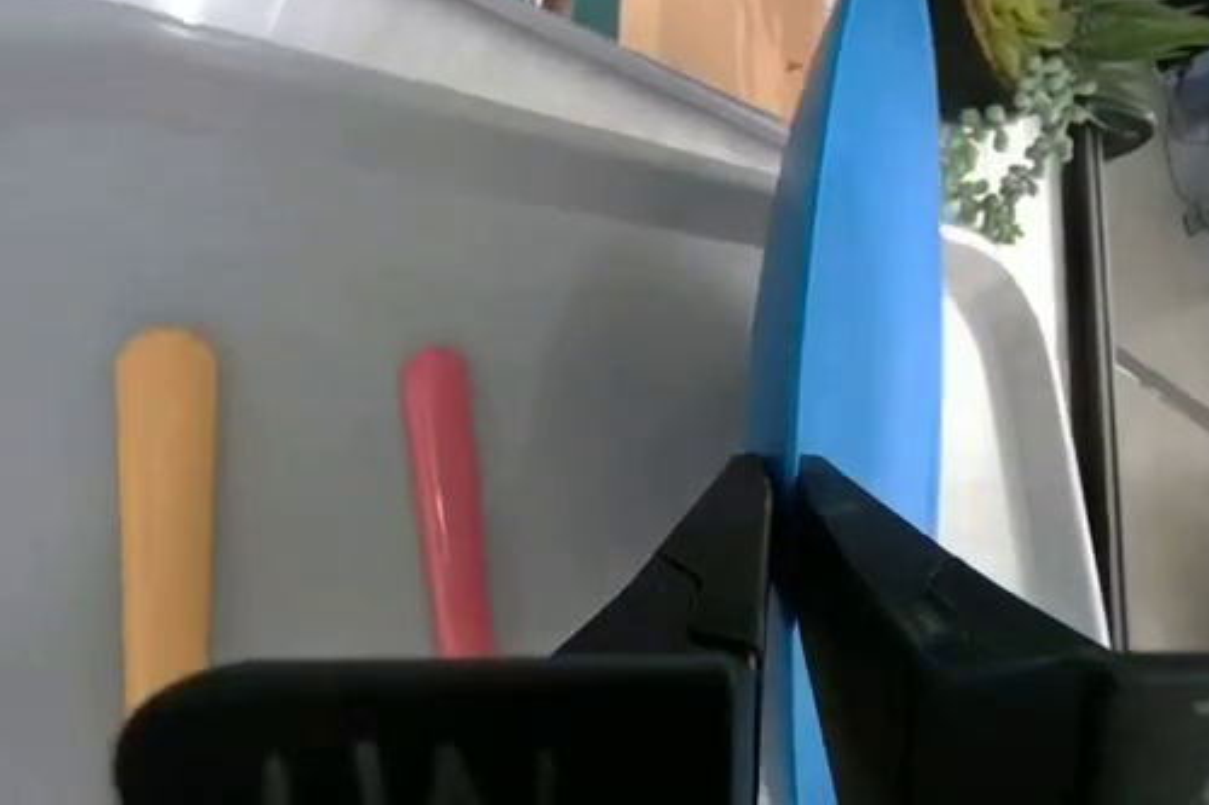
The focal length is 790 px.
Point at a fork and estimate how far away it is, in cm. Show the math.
Position in the image: (448, 504)
Endpoints: (417, 504), (480, 499)
Span in pixels = sqrt((480 - 417)^2 + (504 - 499)^2) = 63 px
Actual span ≈ 1.6 cm
Distance = focal length * actual span / span in pixels = 790 * 1.6 / 63 = 20.1 cm
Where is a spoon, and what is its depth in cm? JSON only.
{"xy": [168, 516], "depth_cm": 17.3}
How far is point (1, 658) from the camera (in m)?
0.158
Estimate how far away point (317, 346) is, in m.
0.208
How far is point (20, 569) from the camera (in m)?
0.163
